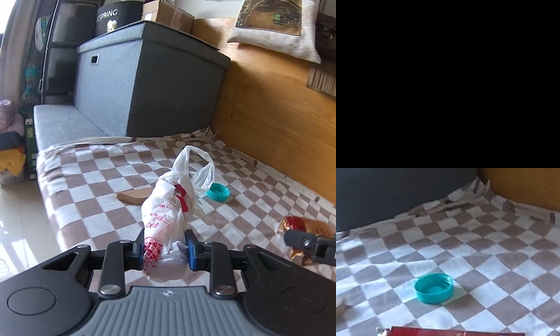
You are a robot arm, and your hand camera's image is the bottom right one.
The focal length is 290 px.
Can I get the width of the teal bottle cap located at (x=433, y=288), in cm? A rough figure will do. 5 cm
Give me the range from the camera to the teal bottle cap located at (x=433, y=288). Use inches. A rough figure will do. 15 in
